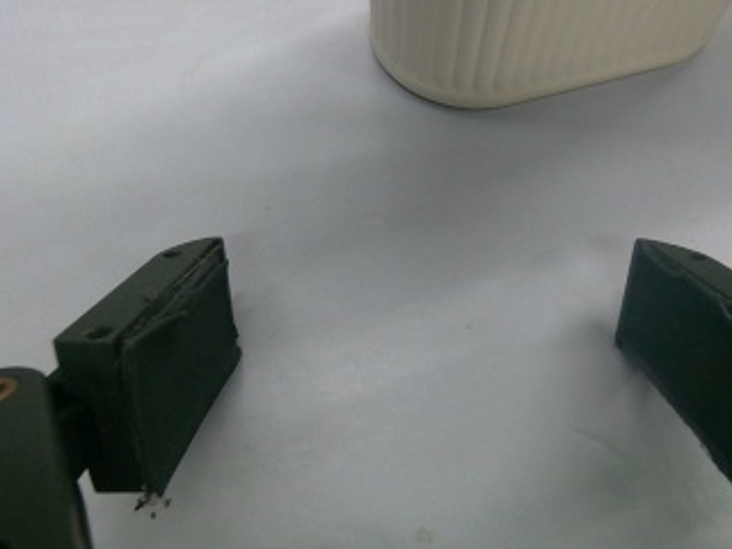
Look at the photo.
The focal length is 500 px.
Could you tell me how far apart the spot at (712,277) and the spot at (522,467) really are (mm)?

47 mm

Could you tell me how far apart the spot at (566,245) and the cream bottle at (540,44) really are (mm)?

47 mm

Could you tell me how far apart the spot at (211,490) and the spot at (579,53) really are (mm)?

126 mm

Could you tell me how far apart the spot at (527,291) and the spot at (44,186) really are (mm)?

116 mm

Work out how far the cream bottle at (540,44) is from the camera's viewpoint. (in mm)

112 mm

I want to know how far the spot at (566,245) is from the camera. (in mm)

111 mm

